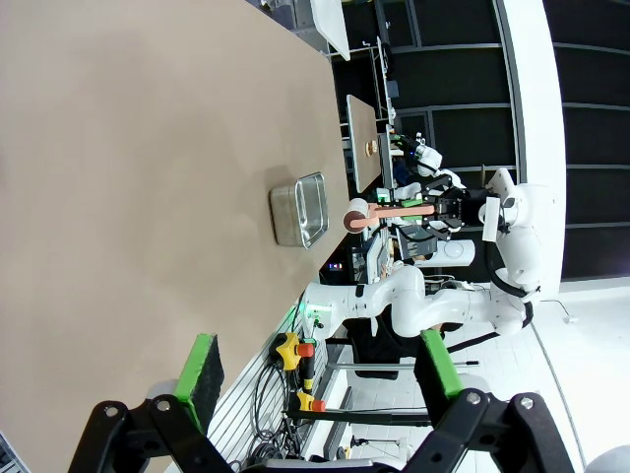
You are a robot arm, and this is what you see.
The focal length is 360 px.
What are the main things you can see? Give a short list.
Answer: Tan tabletop, metal container, white robot arm, pinkish tool, gripper fingers, cables
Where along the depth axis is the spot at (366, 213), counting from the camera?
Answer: Along the camera's viewing axis, the spot at (366, 213) is 2.1 feet out.
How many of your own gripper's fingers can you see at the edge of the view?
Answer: Two
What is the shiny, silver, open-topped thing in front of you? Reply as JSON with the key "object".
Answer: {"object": "metal container"}
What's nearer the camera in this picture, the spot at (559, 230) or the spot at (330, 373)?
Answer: In this photo, of the spot at (559, 230) and the spot at (330, 373), the one closer to the camera is the spot at (330, 373).
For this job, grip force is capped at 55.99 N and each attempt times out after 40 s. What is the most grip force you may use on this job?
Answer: 55.99 N
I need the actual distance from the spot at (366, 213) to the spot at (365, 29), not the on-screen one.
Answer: Measured in 3D, the distance from the spot at (366, 213) to the spot at (365, 29) is 15.5 feet.
